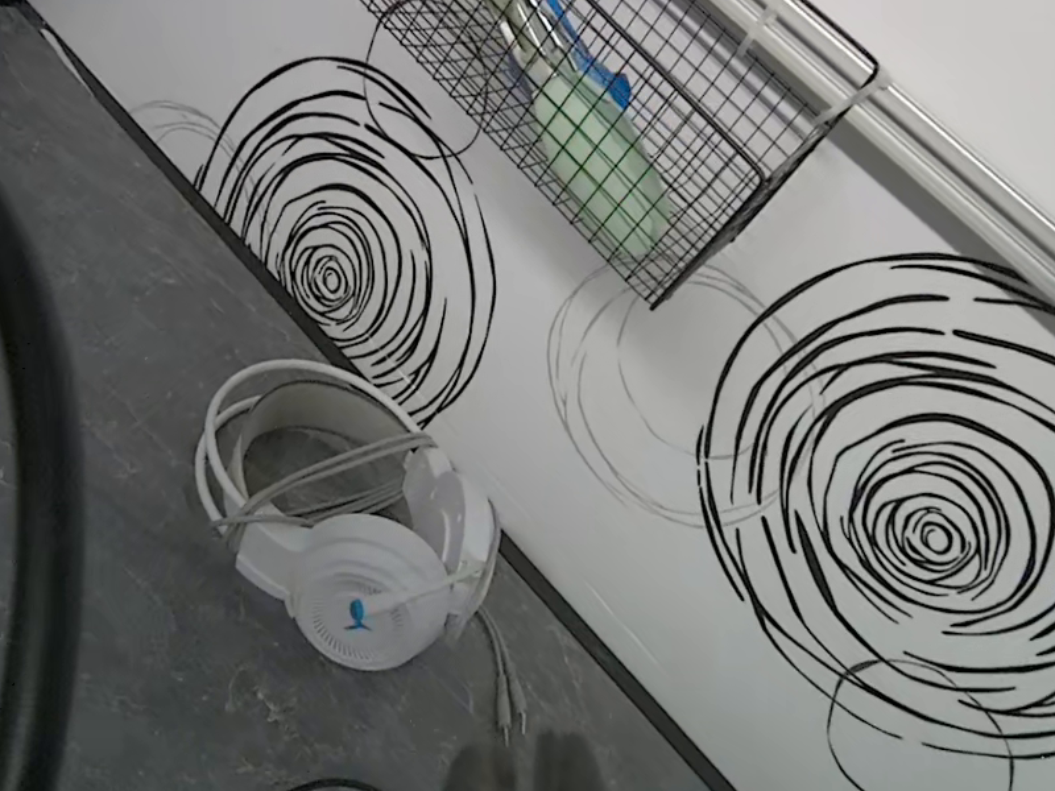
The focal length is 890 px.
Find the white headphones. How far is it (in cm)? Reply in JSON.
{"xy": [381, 585], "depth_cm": 50.5}
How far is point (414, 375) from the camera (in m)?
0.76
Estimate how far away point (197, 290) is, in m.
0.71
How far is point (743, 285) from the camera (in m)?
0.61
